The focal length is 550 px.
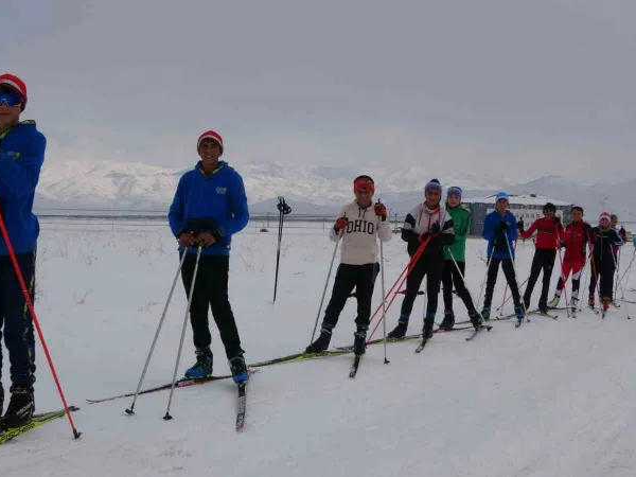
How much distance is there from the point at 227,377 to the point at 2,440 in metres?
2.13

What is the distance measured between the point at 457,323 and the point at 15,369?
7.20 m

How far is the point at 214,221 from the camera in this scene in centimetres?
470

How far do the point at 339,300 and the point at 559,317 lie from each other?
18.6ft

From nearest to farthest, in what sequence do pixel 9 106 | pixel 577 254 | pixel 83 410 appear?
pixel 9 106 < pixel 83 410 < pixel 577 254

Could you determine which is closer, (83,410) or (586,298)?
(83,410)

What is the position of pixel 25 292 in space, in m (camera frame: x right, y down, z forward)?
(-1.90, 0.35, 3.43)

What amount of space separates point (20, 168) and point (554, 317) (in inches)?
364

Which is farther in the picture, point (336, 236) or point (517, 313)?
point (517, 313)

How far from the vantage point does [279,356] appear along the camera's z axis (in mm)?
6744

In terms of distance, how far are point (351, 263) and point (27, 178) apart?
384cm

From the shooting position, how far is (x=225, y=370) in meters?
5.77

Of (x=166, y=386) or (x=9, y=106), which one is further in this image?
(x=166, y=386)

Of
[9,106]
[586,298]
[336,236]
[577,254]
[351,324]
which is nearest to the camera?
[9,106]

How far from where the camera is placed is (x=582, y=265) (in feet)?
37.3

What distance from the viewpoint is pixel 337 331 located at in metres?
8.52

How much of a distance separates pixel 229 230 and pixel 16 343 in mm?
1875

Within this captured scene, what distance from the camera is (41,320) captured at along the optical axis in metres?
7.22

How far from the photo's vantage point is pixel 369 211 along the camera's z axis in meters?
6.45

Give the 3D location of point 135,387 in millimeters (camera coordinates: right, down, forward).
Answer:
(-1718, 1400, 5019)

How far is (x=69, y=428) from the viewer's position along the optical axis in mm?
3681

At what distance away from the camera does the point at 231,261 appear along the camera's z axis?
1496 centimetres

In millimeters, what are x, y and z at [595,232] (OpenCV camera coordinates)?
(5974, -126, 12227)
